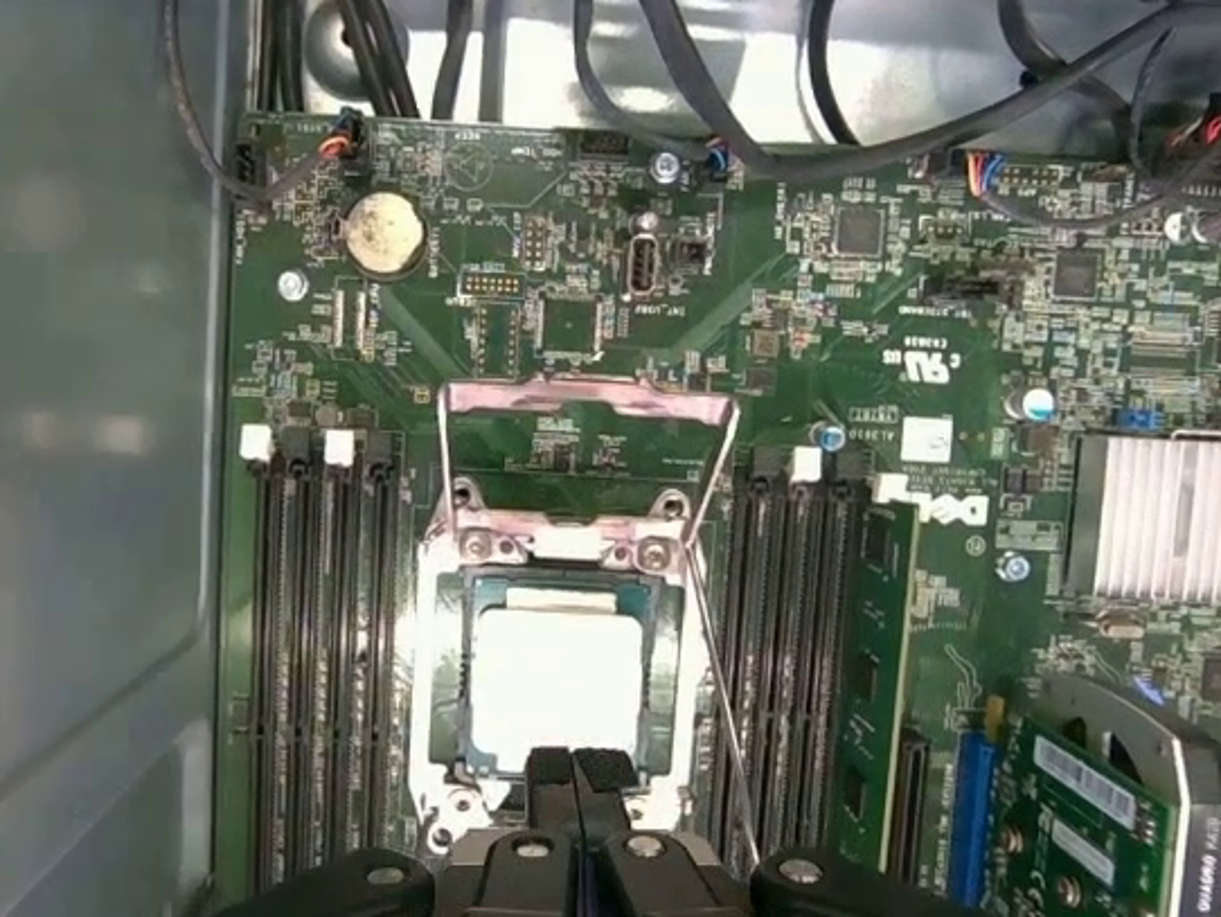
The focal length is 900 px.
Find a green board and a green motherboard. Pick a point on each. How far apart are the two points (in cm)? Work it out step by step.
Green board: at (798, 303), depth ≈ 23.4 cm
Green motherboard: at (823, 404), depth ≈ 23.6 cm
Gap across the image ≈ 2.7 cm
Depth gap = 23.6 − 23.4 = 0.2 cm
Distance = √(gap across the image² + depth gap²) = √(2.7² + 0.2²) = 2.7 cm
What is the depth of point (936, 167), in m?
0.231
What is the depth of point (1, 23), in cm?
12.9
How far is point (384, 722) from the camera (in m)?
0.239
